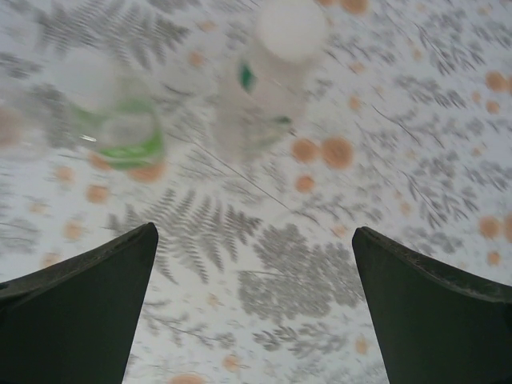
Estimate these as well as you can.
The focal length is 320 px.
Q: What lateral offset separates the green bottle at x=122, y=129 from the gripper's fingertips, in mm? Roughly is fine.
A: left: 98mm
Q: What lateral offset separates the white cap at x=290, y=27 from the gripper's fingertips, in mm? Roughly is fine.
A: right: 17mm
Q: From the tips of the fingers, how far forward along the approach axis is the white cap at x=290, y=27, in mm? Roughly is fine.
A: about 77mm
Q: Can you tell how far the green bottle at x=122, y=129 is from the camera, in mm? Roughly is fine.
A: about 231mm
